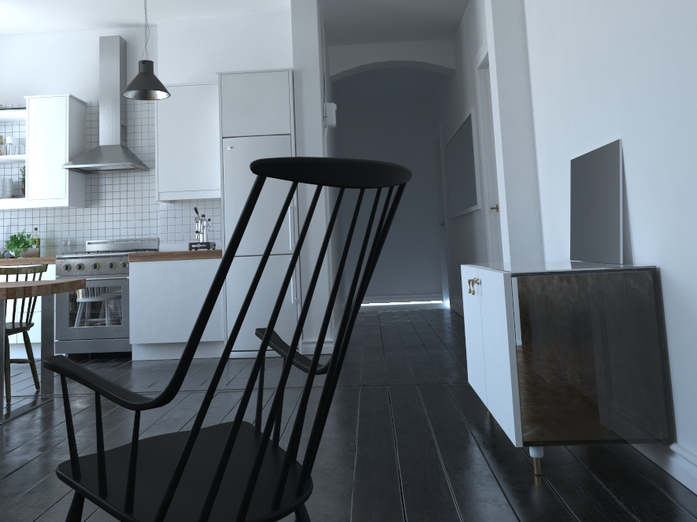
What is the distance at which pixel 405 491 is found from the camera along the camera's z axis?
100 inches

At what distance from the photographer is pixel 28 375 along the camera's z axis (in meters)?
5.28

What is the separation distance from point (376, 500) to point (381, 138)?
8.50 m

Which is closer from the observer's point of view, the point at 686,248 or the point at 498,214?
the point at 686,248

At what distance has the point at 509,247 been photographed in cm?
426

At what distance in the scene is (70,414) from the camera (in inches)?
60.7

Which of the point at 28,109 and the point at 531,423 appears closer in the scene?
the point at 28,109

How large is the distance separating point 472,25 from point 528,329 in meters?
3.08

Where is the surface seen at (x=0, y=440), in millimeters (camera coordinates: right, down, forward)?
(-1675, 855, 3444)

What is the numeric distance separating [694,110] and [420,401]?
2267 millimetres

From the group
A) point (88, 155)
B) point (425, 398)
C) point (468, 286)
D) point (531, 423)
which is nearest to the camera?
point (468, 286)

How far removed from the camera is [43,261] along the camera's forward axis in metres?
6.11

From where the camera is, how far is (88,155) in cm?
622

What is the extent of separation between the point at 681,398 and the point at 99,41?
5825 mm

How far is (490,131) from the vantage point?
5.96 meters

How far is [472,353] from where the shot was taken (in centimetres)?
357

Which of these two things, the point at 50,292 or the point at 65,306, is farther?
the point at 65,306

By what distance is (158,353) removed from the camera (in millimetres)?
5833

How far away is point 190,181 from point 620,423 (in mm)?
5282

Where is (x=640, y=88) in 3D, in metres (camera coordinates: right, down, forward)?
(1.10, -0.64, 2.57)

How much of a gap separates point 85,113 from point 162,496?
19.2 feet

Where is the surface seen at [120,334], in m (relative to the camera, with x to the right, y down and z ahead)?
(-1.93, 0.61, 5.95)

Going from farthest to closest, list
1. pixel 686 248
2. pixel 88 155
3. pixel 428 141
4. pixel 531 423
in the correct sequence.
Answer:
pixel 428 141 → pixel 531 423 → pixel 88 155 → pixel 686 248
